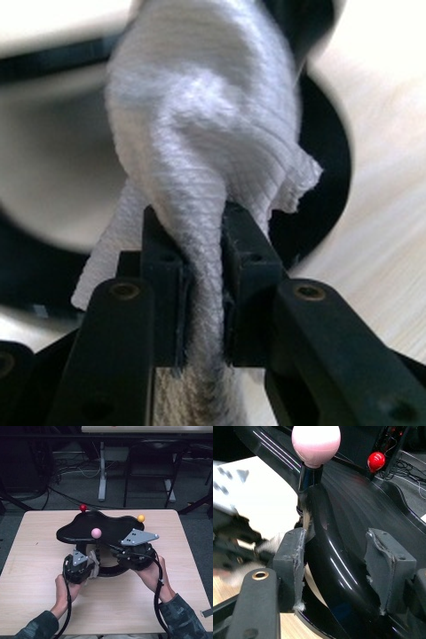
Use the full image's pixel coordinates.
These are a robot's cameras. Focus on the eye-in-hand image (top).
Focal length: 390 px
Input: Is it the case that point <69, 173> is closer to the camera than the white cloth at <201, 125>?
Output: no
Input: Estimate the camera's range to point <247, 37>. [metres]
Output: 0.092
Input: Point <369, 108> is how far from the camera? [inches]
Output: 11.6
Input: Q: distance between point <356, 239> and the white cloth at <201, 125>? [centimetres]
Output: 15.8
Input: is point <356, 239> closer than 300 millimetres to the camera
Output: yes
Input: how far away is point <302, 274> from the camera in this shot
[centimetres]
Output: 20.5
